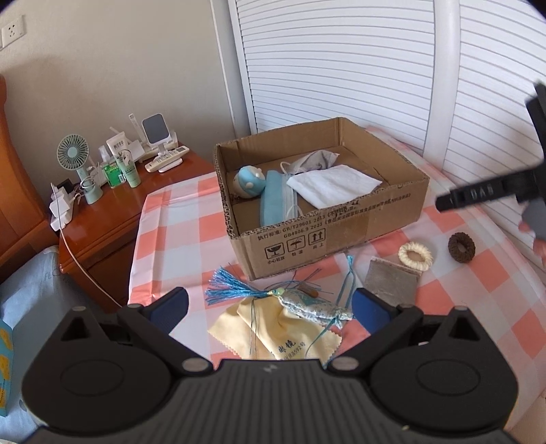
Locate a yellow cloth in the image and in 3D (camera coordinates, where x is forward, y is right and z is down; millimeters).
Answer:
(273, 335), at (227, 2, 100)

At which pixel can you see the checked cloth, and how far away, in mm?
(177, 222), 397 mm

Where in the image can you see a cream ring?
(415, 255)

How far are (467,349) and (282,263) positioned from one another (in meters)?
0.240

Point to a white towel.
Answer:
[334,184]

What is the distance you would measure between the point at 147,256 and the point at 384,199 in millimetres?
334

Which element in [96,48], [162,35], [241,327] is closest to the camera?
[241,327]

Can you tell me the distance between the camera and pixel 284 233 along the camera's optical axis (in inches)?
10.12

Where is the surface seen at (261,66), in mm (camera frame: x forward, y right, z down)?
(773, -33, -580)

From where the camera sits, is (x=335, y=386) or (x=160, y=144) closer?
(x=335, y=386)

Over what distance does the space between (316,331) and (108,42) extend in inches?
38.10

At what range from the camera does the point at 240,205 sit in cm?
37.3

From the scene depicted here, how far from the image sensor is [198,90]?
84.7 cm

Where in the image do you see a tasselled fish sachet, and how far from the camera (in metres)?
(307, 304), 0.229 metres

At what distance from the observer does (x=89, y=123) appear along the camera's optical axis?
0.652 m

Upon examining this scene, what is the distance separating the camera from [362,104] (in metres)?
0.564

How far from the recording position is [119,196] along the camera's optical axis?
60.3 centimetres

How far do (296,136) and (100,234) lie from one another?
19.03 inches

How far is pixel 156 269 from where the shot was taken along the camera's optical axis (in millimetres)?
325

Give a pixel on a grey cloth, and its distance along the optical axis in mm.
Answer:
(316,159), 410 mm

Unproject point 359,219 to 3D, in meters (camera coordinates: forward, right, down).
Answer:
(0.277, 0.100, -0.011)

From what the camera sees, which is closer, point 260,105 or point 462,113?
point 462,113

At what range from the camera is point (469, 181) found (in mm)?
397
